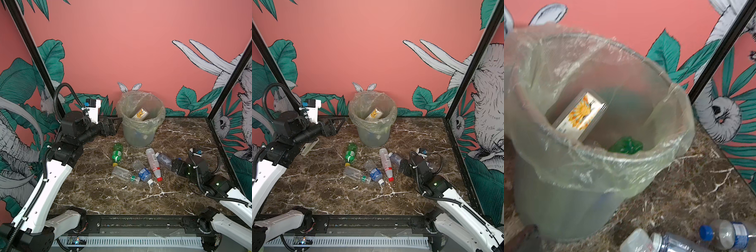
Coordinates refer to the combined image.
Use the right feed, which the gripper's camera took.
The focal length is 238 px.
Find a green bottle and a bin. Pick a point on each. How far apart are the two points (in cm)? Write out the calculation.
Green bottle: at (626, 146), depth ≈ 44.4 cm
Bin: at (563, 207), depth ≈ 35.8 cm
Difference in the image plane ≈ 11.1 cm
Depth difference = 44.4 - 35.8 = 8.6 cm
Total distance = sqrt(difference in the image plane^2 + depth difference^2) = sqrt(11.1^2 + 8.6^2) = 14.0 cm
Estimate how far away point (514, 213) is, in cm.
44.3
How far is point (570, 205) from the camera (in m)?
0.354
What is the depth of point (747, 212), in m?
0.701
